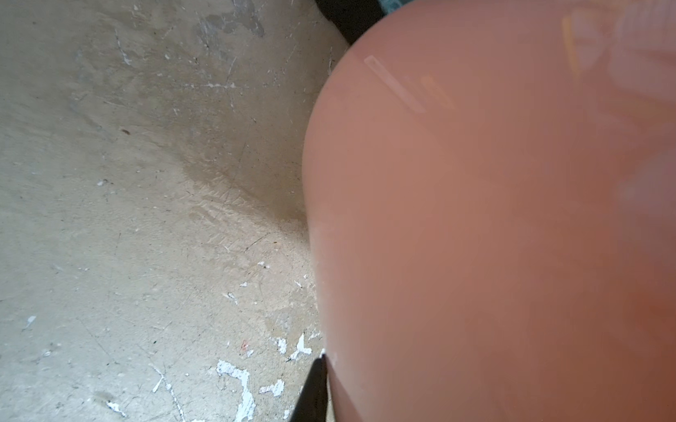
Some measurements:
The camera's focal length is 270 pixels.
[INFO] pixel x=233, y=297 distance to camera: 0.218 meters
[INFO] depth of pixel x=212, y=11: 0.206 meters
[INFO] pixel x=75, y=414 depth value: 0.163 meters
[INFO] viewer distance to pixel x=263, y=344: 0.233 meters
